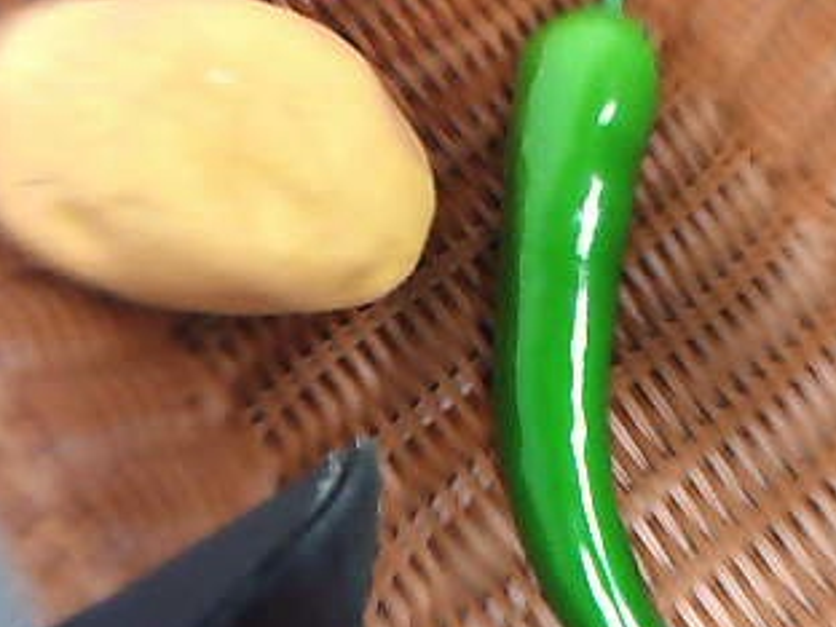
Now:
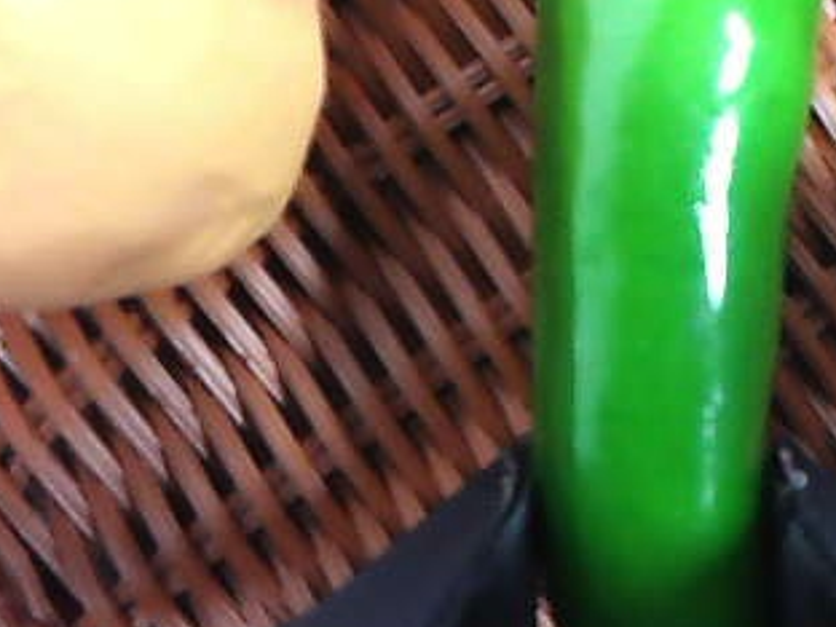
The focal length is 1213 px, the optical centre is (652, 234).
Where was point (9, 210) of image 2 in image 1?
[312, 249]
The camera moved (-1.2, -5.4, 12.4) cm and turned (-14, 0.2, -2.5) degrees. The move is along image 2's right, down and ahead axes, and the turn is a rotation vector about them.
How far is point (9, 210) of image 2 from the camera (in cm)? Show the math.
Same point in image 1: (312, 249)
Lens distortion: small
With the camera's turn undone = (312, 249) rotated by (14, -0.2, 2.5) degrees = (304, -68)
Disparity in x = 304 - 9 = 295 px
Pixels from centre = 304 - 652 = -348 px
Depth = (focal length * move right - pixels from centre * move ahead) / disparity = (1213 * (-1.2) - (-348) * 12.4) / 295 = (-1455.6 - (-4315.2)) / 295 = 2859.6 / 295 = 9.7 cm
